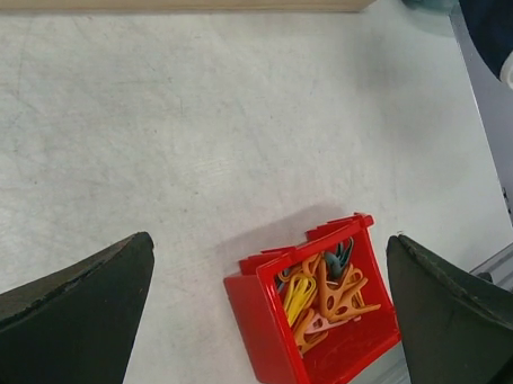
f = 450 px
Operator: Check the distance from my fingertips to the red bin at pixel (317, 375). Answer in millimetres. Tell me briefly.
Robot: Estimated at 264 mm.
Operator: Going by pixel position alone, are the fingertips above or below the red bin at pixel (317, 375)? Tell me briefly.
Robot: In the photo, the fingertips are above the red bin at pixel (317, 375).
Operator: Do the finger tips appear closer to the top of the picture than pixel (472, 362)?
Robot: Yes.
